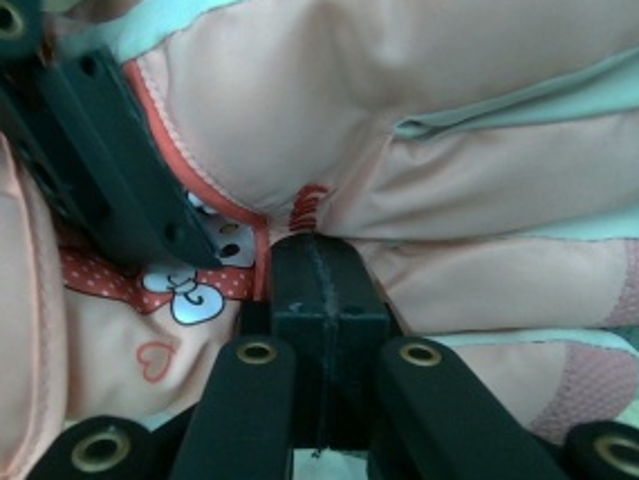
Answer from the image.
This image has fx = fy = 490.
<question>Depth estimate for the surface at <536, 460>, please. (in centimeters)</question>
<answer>~5.0 centimeters</answer>
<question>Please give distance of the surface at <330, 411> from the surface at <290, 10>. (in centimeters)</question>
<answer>~6.9 centimeters</answer>
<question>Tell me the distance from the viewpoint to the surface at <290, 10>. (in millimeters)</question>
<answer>~87 millimeters</answer>
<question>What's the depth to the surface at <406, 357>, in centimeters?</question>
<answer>~6.8 centimeters</answer>
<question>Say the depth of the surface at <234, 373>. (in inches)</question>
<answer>~2.4 inches</answer>
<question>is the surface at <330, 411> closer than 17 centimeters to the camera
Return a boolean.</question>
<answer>true</answer>
